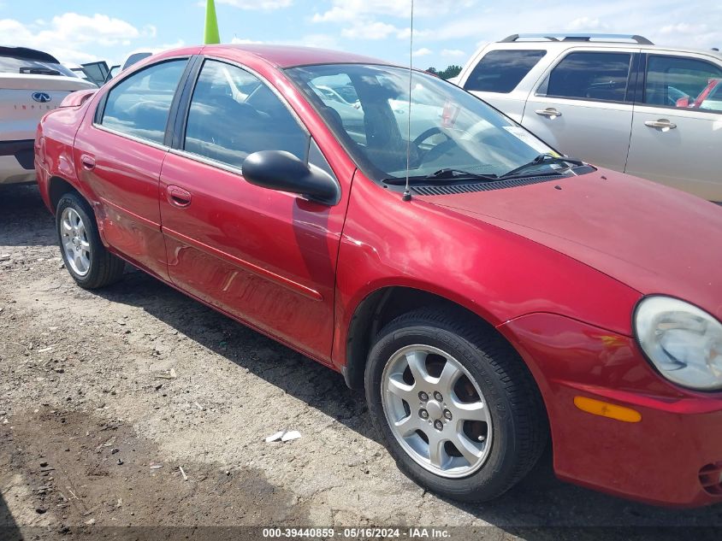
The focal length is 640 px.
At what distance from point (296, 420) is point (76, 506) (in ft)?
3.21

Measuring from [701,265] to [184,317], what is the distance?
2988 millimetres

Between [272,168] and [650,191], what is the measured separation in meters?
1.77

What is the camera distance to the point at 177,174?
324cm

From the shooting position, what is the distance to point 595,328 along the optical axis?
1.94 m

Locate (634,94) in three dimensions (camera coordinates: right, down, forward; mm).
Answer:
(2507, -1616, 5838)

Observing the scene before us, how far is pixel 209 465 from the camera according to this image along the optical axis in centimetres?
264

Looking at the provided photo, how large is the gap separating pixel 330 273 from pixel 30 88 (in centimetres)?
472

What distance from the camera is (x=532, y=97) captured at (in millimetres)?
6247

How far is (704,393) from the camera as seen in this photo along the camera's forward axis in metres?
1.87

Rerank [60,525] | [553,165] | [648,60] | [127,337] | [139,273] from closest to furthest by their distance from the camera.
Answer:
[60,525] < [553,165] < [127,337] < [139,273] < [648,60]

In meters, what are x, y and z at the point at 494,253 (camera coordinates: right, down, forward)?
(0.45, -0.06, 2.17)

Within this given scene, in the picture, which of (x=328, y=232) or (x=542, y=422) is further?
(x=328, y=232)

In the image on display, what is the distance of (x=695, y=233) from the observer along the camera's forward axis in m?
2.49

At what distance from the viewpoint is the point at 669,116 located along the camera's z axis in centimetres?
567

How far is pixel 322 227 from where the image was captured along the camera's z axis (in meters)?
2.60

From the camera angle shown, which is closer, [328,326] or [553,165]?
[328,326]

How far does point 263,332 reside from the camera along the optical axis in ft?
10.2

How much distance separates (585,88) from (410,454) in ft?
15.6

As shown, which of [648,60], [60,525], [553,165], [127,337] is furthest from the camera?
[648,60]

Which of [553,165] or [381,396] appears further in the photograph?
[553,165]

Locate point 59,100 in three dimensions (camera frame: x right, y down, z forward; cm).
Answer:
(-290, -164, 612)

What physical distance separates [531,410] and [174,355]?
217 cm
